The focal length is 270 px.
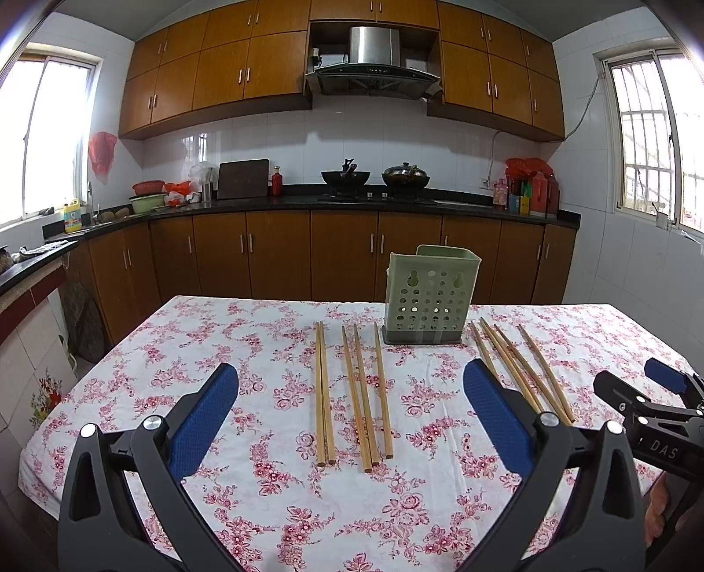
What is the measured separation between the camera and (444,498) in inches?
6.59

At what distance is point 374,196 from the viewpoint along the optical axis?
1637 millimetres

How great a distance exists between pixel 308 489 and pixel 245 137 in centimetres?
220.1

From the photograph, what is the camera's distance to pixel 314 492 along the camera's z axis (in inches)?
6.98

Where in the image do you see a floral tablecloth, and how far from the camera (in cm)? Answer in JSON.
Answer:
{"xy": [264, 484], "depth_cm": 17.8}

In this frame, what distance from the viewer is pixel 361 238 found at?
149.6 centimetres

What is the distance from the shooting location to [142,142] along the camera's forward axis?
166.8cm

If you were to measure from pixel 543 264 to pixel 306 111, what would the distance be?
6.687ft

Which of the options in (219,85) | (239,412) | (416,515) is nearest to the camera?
(416,515)

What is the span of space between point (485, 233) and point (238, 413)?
1617 millimetres

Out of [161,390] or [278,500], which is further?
[161,390]

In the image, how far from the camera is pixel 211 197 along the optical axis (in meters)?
1.83

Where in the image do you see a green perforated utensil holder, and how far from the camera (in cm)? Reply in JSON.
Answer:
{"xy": [429, 295], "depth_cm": 37.4}

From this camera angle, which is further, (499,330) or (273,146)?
(273,146)

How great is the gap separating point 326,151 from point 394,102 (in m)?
0.66

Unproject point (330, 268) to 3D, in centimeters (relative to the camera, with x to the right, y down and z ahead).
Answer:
(-11.8, -10.3, 155.2)

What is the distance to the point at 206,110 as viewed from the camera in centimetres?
139.8

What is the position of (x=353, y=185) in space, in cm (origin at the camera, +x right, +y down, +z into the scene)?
(1.3, -61.4, 158.1)

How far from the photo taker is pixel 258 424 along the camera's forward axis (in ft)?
0.80
